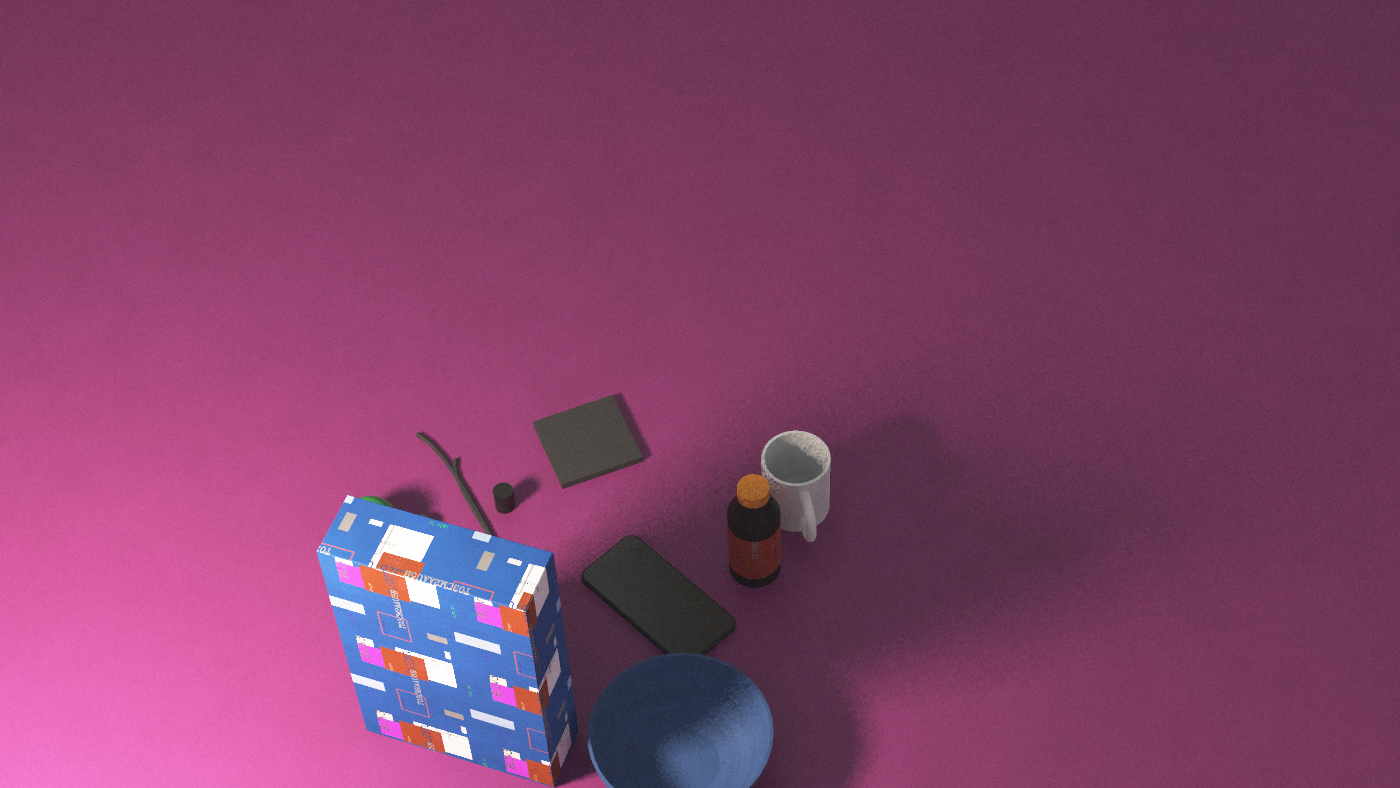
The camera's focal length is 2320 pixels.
the bottle at (754, 533) z-depth: 7.0 ft
the box at (452, 638) → the bottle at (754, 533) length: 1.1 ft
the box at (452, 638) distance from lens: 6.4 ft
depth to the phone at (657, 599): 7.2 ft
true distance the phone at (657, 599) to the spot at (1132, 266): 2.1 ft
camera depth of the spot at (93, 722): 7.0 ft
distance camera to the spot at (1132, 266): 8.1 ft
